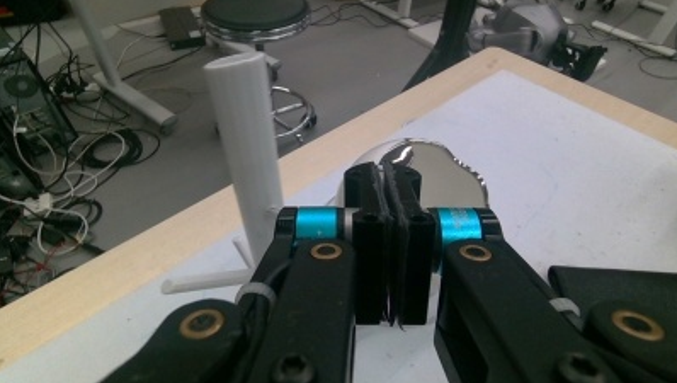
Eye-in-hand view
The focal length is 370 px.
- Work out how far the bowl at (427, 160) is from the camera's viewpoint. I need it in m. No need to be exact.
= 0.34
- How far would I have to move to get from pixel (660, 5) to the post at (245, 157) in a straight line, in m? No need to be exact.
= 3.81
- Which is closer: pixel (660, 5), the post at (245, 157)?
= post at (245, 157)
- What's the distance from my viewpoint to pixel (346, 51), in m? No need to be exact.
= 2.05
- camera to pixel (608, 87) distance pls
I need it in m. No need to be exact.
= 1.94
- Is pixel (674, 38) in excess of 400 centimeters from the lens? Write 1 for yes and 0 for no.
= 0
